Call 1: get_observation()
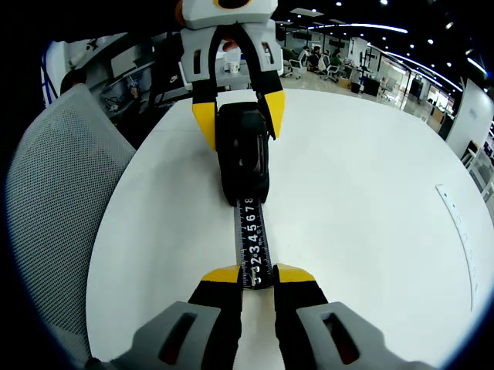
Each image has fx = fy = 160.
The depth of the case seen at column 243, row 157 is 5.1 in.
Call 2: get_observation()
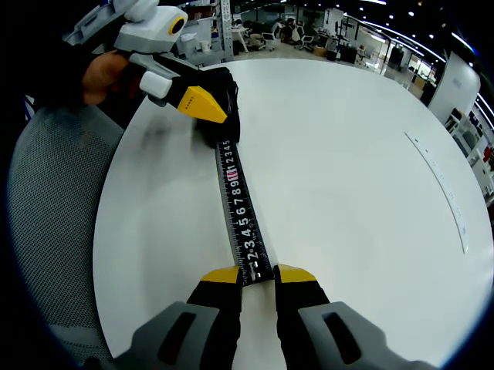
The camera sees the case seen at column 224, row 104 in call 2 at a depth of 6.1 in.
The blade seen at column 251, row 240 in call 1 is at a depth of 5.0 in.
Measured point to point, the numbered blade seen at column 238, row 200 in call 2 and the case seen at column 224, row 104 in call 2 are 4.0 in apart.
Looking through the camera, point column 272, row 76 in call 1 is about 5.0 in away.
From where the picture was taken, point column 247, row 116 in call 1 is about 4.9 in away.
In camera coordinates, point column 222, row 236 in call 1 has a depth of 5.7 in.
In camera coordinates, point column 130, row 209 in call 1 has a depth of 6.5 in.
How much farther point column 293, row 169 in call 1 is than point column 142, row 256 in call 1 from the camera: 2.7 in.
